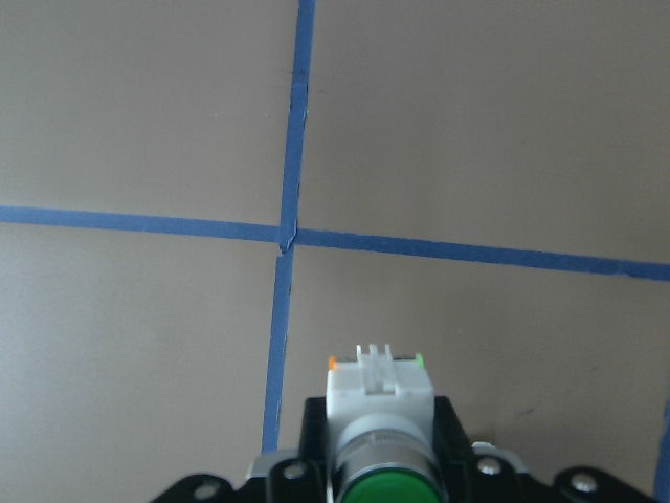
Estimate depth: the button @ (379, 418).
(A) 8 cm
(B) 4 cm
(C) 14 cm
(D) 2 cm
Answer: C
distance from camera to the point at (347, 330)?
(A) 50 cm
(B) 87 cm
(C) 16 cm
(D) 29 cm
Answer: D
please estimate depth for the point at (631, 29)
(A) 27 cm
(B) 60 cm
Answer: A
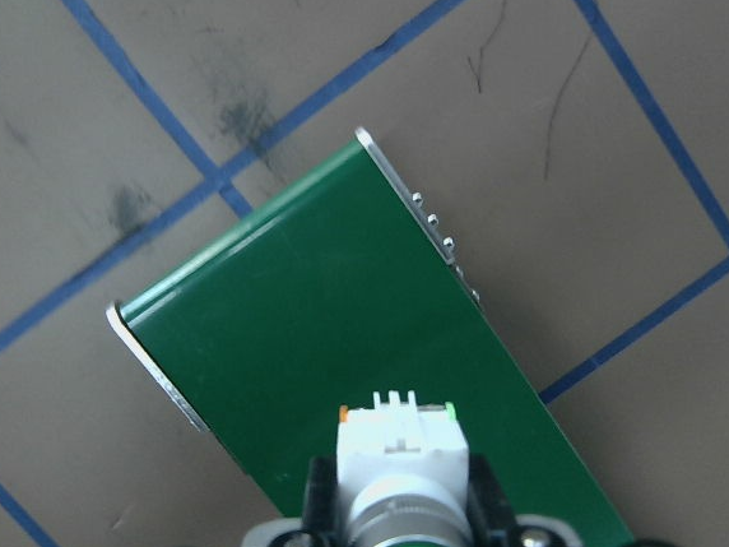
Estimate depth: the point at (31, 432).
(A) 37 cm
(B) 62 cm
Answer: A
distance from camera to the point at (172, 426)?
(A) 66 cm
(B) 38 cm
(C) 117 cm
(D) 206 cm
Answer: B
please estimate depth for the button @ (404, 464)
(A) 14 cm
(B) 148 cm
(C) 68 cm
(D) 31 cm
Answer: A
